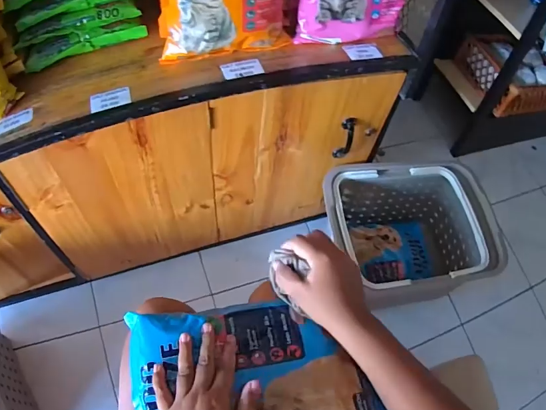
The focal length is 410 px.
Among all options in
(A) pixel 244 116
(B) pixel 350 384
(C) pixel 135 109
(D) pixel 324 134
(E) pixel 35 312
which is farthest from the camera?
(E) pixel 35 312

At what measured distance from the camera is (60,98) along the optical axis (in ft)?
1.809

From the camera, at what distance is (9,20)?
48.9 centimetres

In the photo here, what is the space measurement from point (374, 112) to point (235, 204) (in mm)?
358

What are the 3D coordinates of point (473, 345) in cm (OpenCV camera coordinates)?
(52.8, 36.3, 93.9)

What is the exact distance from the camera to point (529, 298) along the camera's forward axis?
102.6 centimetres

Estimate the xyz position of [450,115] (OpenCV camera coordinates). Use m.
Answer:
(0.611, -0.317, 1.302)

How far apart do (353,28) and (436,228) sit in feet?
2.142

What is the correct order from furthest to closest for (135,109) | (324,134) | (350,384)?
(324,134) → (135,109) → (350,384)

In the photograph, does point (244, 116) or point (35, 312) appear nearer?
point (244, 116)

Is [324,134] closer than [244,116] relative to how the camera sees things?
No

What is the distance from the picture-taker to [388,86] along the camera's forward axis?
0.712 meters

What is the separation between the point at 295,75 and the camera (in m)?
0.607

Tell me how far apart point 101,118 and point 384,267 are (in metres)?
0.695

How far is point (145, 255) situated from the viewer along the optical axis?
3.183ft

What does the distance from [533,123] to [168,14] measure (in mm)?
1298

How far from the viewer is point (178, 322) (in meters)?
0.434

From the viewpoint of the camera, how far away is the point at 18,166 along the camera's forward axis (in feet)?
1.853

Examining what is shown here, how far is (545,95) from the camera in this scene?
1.095 metres

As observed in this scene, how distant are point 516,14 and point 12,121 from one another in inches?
49.82

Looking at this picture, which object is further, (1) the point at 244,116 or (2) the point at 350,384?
(1) the point at 244,116

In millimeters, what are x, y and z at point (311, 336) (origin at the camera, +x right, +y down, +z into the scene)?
(42, 145, 435)

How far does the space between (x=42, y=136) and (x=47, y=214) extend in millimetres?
229
